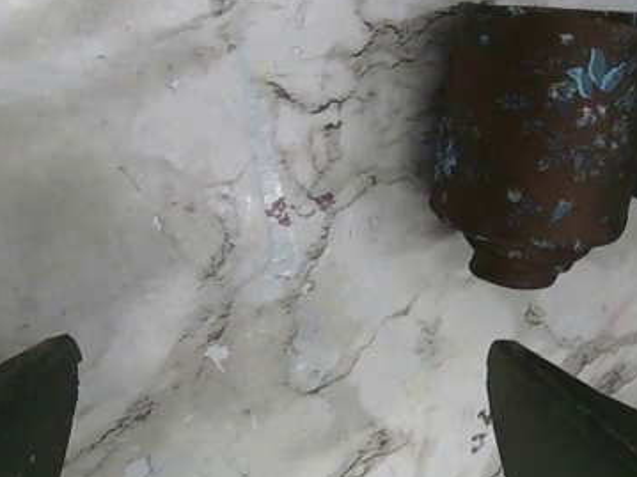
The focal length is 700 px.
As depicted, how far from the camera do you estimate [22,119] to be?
16.3 centimetres

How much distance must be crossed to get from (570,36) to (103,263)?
5.26 inches

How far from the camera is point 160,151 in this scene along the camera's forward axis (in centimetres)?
18.5

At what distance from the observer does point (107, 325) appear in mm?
183

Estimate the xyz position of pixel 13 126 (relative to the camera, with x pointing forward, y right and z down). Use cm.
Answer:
(16.2, -7.1, -2.6)

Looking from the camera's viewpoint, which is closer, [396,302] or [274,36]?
[274,36]

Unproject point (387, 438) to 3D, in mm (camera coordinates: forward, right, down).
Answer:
(252, 25, 74)

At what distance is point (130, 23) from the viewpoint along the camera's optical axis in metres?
0.17

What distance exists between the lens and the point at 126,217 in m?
0.18

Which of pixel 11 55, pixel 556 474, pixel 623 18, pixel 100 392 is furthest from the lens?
pixel 623 18

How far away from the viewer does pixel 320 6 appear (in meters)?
0.21

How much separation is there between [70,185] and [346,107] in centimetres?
8.9

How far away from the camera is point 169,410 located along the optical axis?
19.7 cm

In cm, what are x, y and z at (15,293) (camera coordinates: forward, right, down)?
(16.8, -7.4, 1.3)

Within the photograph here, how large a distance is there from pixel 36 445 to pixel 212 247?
85mm

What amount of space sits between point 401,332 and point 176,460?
0.09 meters

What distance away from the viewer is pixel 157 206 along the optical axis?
18.6 cm

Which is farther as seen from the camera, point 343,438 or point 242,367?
point 343,438

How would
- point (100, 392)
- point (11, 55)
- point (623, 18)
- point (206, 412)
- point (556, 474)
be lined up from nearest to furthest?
point (556, 474) → point (11, 55) → point (100, 392) → point (206, 412) → point (623, 18)

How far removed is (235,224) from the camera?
20.1 cm

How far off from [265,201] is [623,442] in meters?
0.14

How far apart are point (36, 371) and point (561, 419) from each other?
91mm
